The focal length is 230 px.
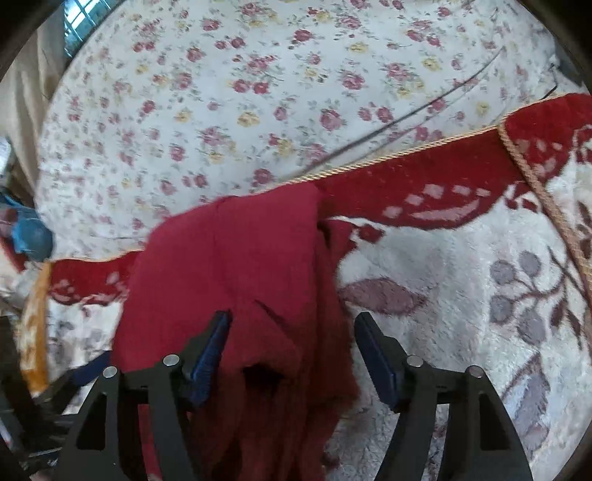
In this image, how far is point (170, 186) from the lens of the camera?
0.311 meters

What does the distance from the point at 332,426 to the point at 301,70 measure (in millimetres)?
351

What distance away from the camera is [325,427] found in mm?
99

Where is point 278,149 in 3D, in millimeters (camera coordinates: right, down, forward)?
(-17, -133, 266)

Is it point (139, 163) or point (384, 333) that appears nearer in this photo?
point (384, 333)

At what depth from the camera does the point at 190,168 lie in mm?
293

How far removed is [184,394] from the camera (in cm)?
5.9

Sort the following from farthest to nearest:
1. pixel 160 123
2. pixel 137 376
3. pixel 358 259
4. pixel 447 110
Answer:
pixel 160 123
pixel 447 110
pixel 358 259
pixel 137 376

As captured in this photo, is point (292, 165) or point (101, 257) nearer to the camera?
point (292, 165)

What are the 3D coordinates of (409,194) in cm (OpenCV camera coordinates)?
(12.0, -6.2, 20.6)

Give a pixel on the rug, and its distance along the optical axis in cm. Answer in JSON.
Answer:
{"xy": [463, 296], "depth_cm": 12.2}

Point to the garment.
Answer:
[241, 266]

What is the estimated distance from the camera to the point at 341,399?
4.26 inches

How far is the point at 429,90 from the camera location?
0.191 m

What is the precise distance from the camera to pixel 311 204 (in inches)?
6.50

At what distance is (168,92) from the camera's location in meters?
0.243

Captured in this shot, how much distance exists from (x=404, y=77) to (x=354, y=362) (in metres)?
0.312

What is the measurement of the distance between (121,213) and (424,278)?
489 mm

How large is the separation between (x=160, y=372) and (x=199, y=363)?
16 millimetres
